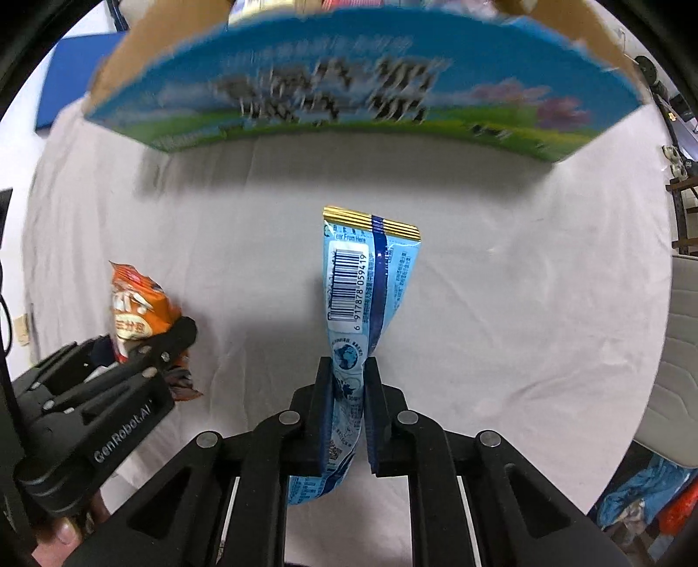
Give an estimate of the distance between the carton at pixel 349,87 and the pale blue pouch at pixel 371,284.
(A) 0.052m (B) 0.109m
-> B
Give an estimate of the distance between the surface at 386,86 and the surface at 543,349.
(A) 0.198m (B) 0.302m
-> A
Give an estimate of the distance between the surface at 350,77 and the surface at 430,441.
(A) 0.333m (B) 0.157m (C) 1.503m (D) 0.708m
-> B
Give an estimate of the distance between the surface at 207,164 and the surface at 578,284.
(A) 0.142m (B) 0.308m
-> B
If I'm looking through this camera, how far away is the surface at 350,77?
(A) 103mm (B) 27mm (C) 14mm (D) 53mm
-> A
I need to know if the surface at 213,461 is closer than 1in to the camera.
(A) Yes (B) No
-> B
